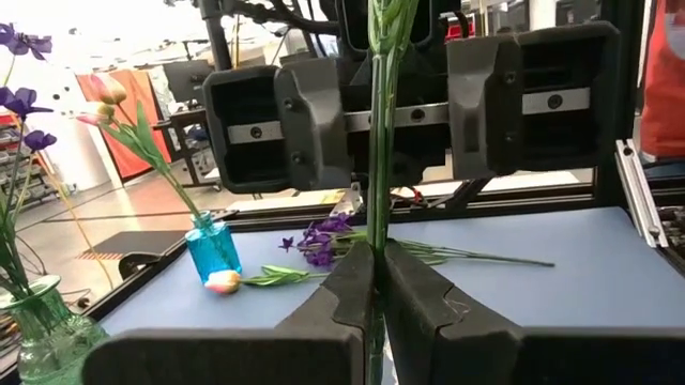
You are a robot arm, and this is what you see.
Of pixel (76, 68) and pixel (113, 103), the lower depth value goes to pixel (113, 103).
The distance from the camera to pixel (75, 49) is 4.48 m.
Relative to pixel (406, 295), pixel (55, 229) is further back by 3.84 m.
